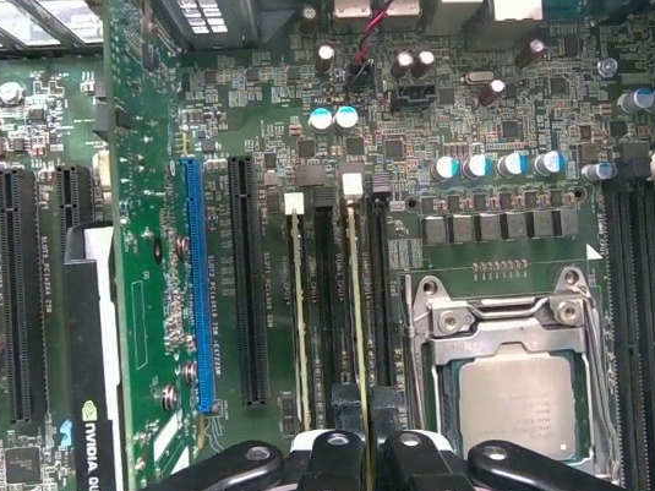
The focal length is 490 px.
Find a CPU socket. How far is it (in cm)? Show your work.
Pixel: (513, 391)
Edges: (412, 384), (606, 372)
Apparent span = √((606 - 412)² + (384 - 372)²) = 194 px
True span ≈ 7.7 cm
Depth = focal length · true span / apparent span = 490 · 7.7 / 194 = 19.4 cm
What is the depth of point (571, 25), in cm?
19.1
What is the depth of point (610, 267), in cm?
18.9
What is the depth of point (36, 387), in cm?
17.4
